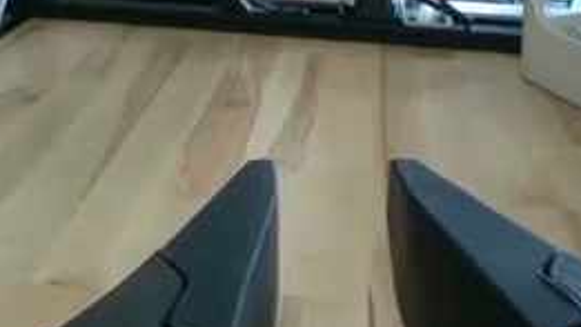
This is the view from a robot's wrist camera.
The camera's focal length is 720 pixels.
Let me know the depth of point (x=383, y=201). I'd estimate 46.5 centimeters.
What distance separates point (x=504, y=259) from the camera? Around 7.8 centimeters.
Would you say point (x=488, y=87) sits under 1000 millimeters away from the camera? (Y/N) Y.
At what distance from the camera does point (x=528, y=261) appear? 7.7 centimeters.
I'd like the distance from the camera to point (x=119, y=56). That's 66.5 centimeters.
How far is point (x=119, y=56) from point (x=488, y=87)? Estimated: 33.6 centimeters.
